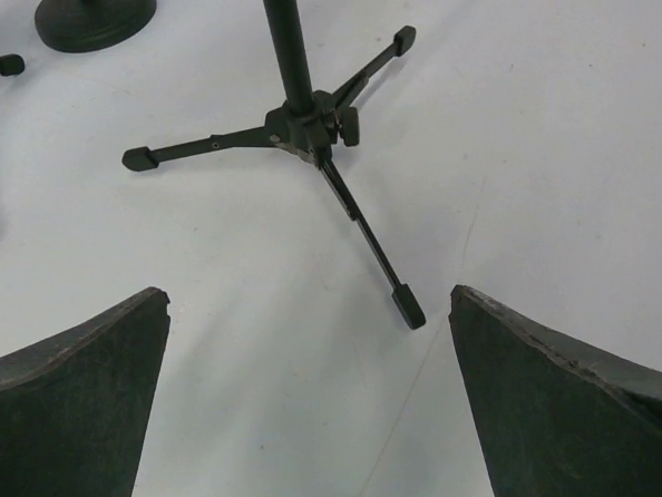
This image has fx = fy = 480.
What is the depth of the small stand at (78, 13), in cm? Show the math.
Real span ≈ 10.9 cm
Edge pixels: (36, 13), (154, 13)
Apparent span = 154 - 36 = 118 px
Distance from the camera = focal length × real span / apparent span = 480 × 10.9 / 118 = 44.3 cm
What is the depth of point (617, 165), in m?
0.292
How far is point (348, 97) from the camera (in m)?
0.297
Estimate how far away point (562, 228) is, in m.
0.271
